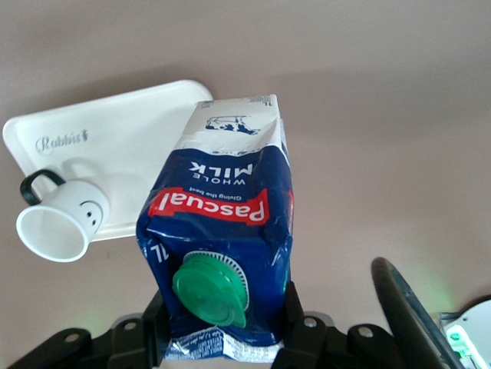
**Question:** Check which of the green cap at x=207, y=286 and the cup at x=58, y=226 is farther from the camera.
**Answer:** cup

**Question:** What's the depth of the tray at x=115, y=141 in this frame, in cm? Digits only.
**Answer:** 42.2

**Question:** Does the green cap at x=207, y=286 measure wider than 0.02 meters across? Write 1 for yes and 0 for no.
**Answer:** 1

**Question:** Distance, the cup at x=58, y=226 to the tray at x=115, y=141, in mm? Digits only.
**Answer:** 164

